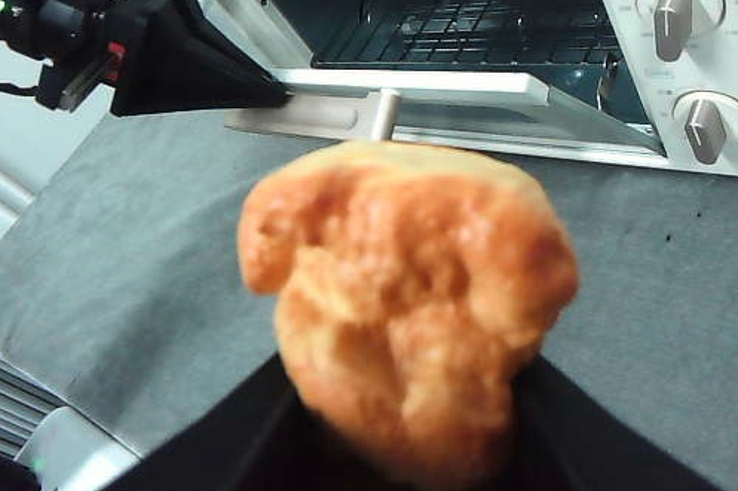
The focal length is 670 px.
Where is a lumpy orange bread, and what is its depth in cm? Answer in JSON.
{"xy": [409, 306], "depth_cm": 8.5}
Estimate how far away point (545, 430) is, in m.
0.082
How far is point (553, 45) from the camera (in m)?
0.514
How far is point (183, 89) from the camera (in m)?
0.391
